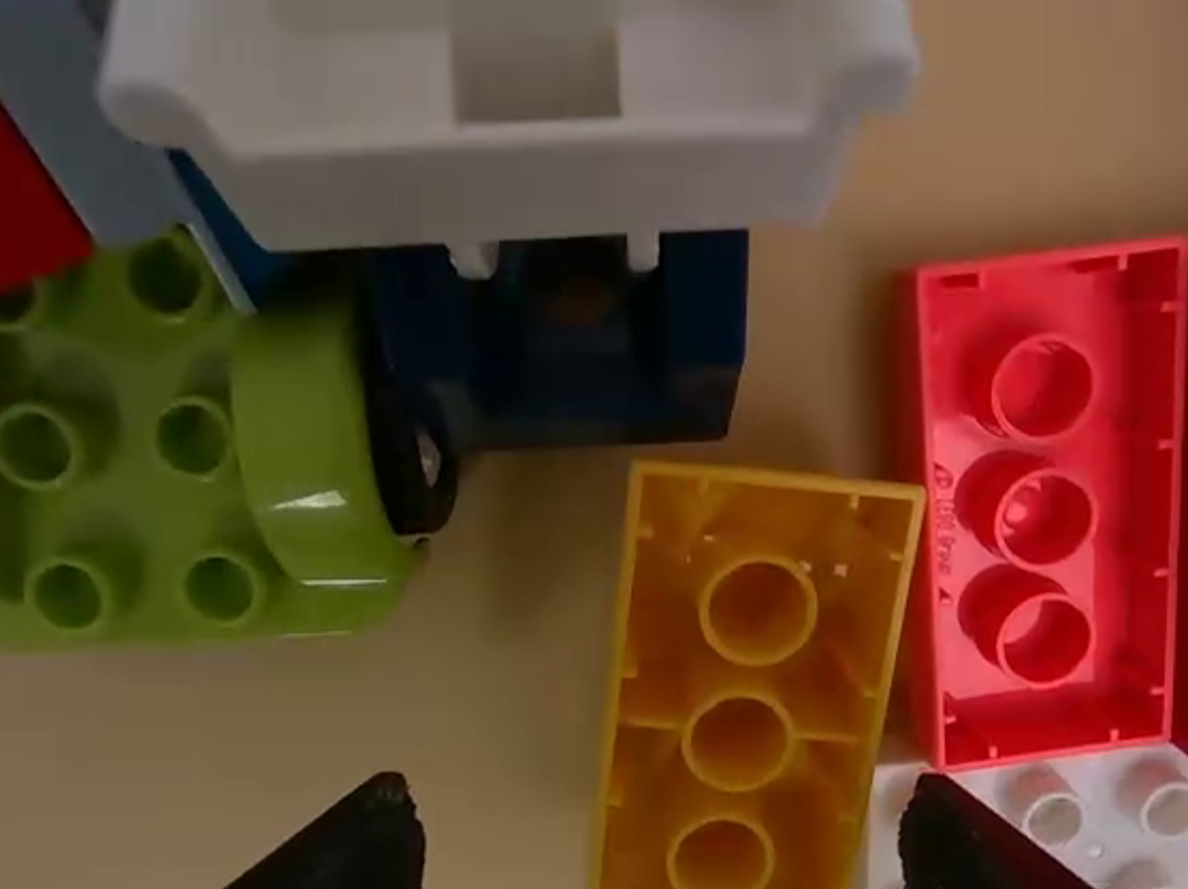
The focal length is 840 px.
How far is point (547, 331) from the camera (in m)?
0.086
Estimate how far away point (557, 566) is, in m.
0.114
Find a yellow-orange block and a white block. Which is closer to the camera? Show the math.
Yellow-orange block: pixel (766, 580), depth ~ 9.7 cm
White block: pixel (348, 122), depth ~ 5.0 cm
Comparison: 5.0 < 9.7
Closer to the camera: white block
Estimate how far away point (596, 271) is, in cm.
8.8
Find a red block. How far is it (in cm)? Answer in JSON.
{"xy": [1046, 357], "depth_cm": 10.4}
